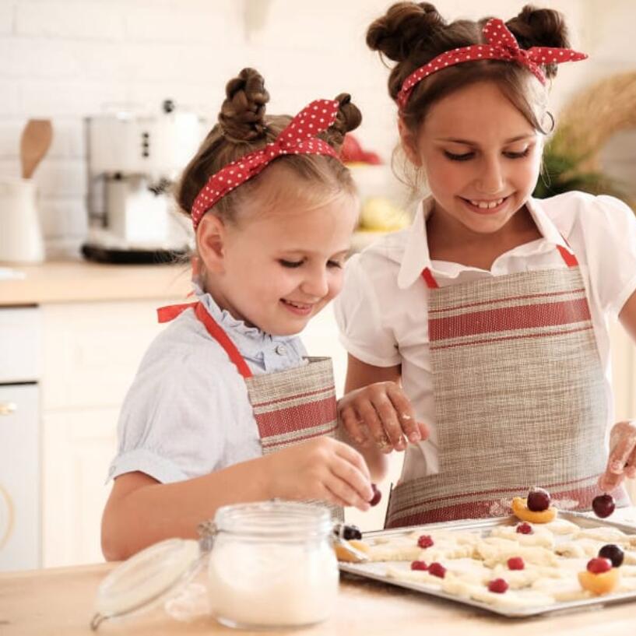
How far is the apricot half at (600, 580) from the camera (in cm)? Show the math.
Edge pixels: (578, 580), (618, 578)
Actual size across the view ~ 3.3 cm
Size in the image = sqrt((618 - 578)**2 + (580 - 578)**2) = 40 px
Focal length ~ 2030 px
Distance from the camera = focal length * actual size / size in the image = 2030 * 3.3 / 40 = 167.5 cm
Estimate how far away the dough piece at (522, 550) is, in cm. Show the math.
Edge pixels: (477, 551), (554, 554)
Actual size across the view ~ 6.7 cm
Size in the image = sqrt((554 - 477)**2 + (554 - 551)**2) = 77 px
Distance from the camera = focal length * actual size / size in the image = 2030 * 6.7 / 77 = 176.6 cm
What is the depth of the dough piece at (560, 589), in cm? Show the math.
Edge pixels: (536, 584), (592, 595)
Actual size across the view ~ 4.7 cm
Size in the image = sqrt((592 - 536)**2 + (595 - 584)**2) = 57 px
Distance from the camera = focal length * actual size / size in the image = 2030 * 4.7 / 57 = 167.4 cm
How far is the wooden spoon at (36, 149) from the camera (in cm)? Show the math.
Edge pixels: (42, 117), (26, 180)
Actual size across the view ~ 11.8 cm
Size in the image = sqrt((42 - 26)**2 + (180 - 117)**2) = 65 px
Distance from the camera = focal length * actual size / size in the image = 2030 * 11.8 / 65 = 368.5 cm
